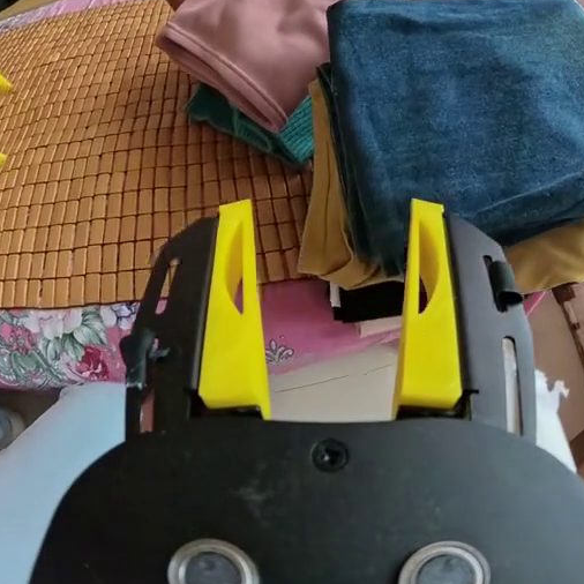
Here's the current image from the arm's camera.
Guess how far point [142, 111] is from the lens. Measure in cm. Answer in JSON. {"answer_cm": 44.0}
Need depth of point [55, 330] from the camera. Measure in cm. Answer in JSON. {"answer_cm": 37.9}
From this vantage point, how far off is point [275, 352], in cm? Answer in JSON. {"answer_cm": 37.8}
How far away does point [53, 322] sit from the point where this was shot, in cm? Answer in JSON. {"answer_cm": 37.6}
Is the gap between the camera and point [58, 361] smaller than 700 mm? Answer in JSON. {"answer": true}
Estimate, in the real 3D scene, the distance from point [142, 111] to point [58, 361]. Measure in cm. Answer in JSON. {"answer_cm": 39.5}
